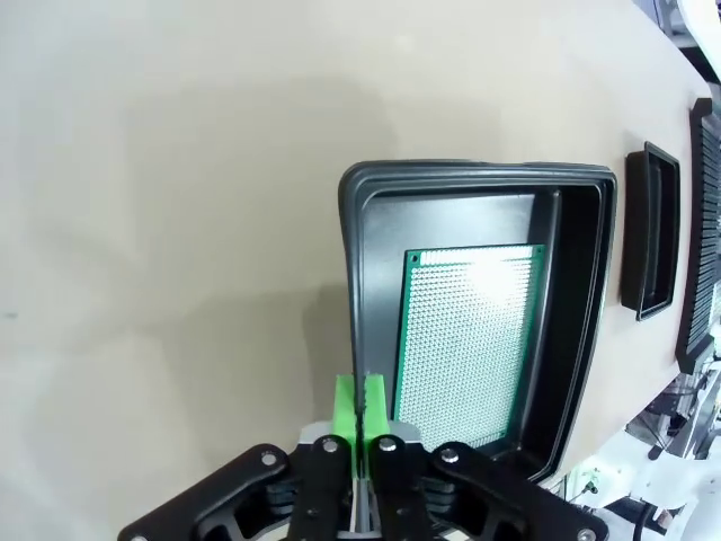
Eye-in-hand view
Camera distance of the point at <463, 52>?
[A] 23 centimetres [B] 43 centimetres
-> [A]
closer to camera: the point at <685, 391> or the point at <614, 358>?
[A] the point at <685, 391> [B] the point at <614, 358>
-> [B]
What's the depth of the point at <532, 461> in this frame?
[A] 22 centimetres [B] 13 centimetres [C] 7 centimetres
-> [A]
How much distance separates the camera from the point at <100, 169>?
[A] 8 centimetres [B] 47 centimetres [C] 15 centimetres [D] 26 centimetres
-> [C]
Check whether the distance from the camera to the point at <185, 218> exceeds 31 centimetres.
[A] No [B] Yes
-> [A]
